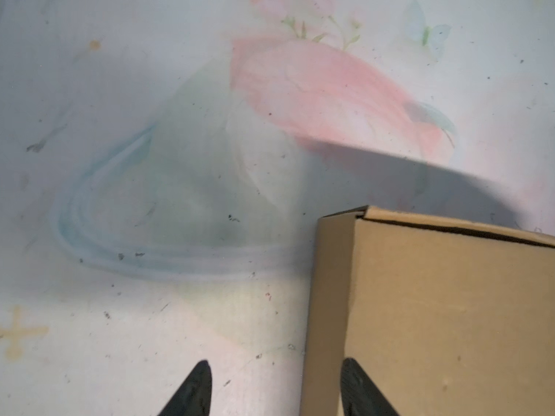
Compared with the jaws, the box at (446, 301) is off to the right.
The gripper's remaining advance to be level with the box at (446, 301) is 1.3 in.
